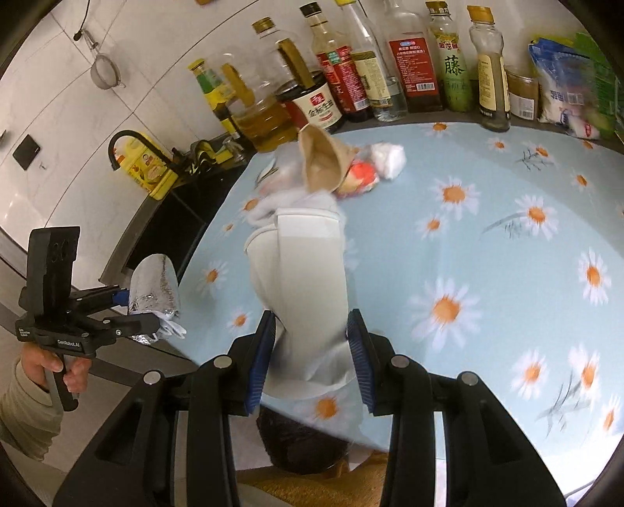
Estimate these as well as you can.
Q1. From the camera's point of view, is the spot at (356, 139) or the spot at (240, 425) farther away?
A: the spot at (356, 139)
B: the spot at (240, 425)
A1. B

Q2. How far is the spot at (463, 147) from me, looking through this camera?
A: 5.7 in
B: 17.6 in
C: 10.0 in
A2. C

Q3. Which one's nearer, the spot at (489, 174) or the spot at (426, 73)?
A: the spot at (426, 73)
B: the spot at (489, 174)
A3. B

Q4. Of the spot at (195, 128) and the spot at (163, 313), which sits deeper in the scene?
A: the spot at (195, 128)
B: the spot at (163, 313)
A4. A

